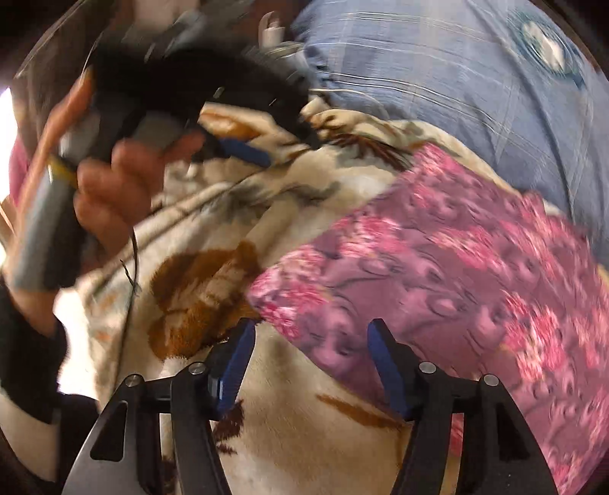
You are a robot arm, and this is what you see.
> The point at column 209, row 316 — depth? Report lengths in millimeters.
Roughly 154 millimetres from the viewpoint.
> I need to know which is nearer the camera, the point at column 439, row 131 or the point at column 477, row 319.
The point at column 477, row 319 is in front.
> how far away is the point at column 209, row 316 from the point at column 378, row 85
Report lengths in millimeters.
Best guess: 402 millimetres.
